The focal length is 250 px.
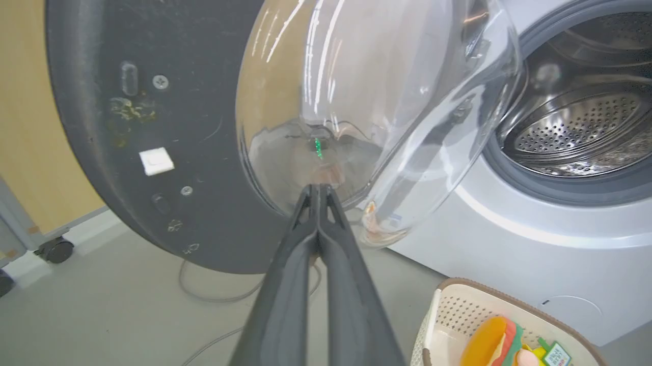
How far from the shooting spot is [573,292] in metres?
0.48

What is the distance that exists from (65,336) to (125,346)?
0.434 feet

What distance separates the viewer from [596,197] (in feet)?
1.33

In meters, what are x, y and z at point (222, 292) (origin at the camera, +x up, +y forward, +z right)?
(-0.275, 0.581, -0.234)

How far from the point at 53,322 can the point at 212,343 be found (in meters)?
0.35

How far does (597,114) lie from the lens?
1.869 ft

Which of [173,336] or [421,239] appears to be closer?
[173,336]

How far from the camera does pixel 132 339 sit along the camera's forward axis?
0.48m

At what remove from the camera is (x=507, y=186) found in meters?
0.47

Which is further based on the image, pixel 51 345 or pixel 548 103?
pixel 548 103

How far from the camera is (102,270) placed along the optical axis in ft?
1.97

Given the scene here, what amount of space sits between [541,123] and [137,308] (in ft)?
3.71

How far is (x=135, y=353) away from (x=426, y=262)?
0.67 metres

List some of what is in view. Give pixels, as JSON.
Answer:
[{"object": "big round black glass-bowled door", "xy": [153, 127]}]

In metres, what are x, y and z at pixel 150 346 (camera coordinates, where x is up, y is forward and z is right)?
(-0.338, 0.475, -0.340)

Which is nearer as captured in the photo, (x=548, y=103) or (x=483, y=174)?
(x=483, y=174)

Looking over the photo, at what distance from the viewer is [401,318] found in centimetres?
55.6

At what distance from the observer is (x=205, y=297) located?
22.44 inches
